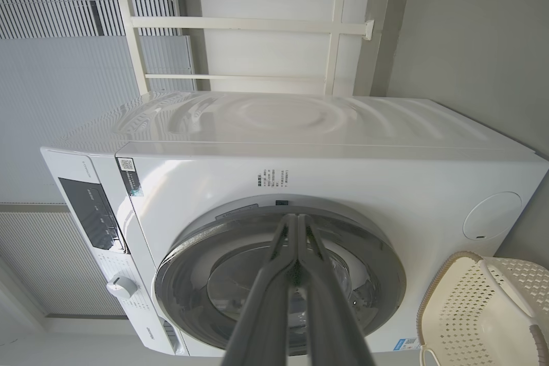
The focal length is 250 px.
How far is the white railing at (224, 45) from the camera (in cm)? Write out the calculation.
True span ≈ 72.8 cm
Edges: (128, 45), (338, 45)
Apparent span = 338 − 128 = 210 px
Distance from the camera = focal length × true span ÷ apparent span = 250 × 72.8 ÷ 210 = 86.7 cm
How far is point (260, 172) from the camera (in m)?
0.358
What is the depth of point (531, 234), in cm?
41.8
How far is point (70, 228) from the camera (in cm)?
138.6
